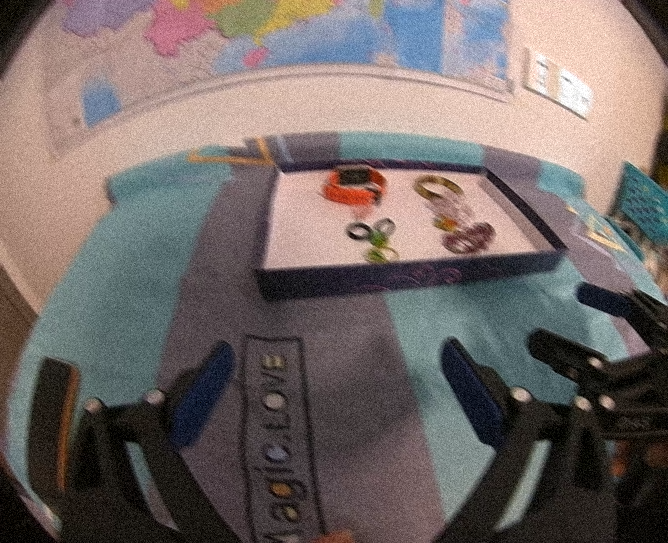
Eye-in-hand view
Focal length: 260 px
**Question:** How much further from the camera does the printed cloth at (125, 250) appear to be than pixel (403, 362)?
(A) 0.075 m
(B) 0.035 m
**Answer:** A

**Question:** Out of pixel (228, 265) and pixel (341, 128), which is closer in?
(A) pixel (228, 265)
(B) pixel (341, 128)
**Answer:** A

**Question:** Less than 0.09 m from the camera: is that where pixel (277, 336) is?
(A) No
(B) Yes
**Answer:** A

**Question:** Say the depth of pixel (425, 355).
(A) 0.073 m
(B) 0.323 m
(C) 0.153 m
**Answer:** C

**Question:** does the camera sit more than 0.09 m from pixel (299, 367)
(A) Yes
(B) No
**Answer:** A

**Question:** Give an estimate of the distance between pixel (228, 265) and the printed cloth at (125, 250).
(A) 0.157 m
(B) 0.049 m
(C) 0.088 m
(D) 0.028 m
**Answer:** A

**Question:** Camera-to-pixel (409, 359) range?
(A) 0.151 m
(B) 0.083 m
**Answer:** A

